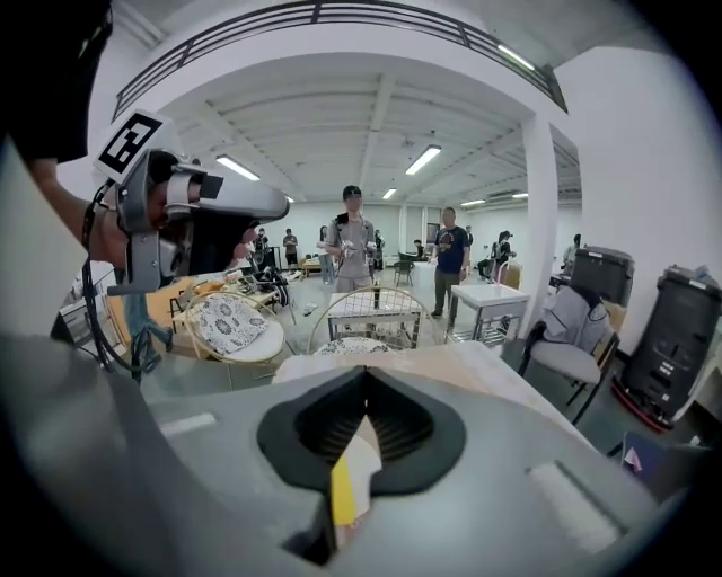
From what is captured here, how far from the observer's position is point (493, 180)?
3288mm

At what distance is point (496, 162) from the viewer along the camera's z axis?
2.388m

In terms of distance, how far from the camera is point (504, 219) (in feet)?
13.713

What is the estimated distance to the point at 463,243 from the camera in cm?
207.5

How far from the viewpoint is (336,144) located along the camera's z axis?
2356mm

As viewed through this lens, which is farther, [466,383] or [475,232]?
[475,232]

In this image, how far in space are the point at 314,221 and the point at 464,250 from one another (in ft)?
14.871

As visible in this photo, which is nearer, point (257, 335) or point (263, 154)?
point (257, 335)

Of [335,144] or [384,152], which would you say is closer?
[335,144]

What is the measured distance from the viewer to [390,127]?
1893 millimetres

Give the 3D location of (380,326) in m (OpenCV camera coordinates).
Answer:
(0.141, 0.406, 1.579)

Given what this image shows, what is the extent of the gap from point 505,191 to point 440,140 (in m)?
3.061

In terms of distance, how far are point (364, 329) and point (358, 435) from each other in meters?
1.292

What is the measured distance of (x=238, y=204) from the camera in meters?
0.116

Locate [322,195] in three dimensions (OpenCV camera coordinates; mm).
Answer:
(-1332, -2686, 4719)

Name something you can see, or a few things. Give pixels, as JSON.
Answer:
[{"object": "yellow cob", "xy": [341, 497]}]

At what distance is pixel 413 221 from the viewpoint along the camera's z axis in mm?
4953

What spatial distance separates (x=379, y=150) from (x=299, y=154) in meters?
1.479
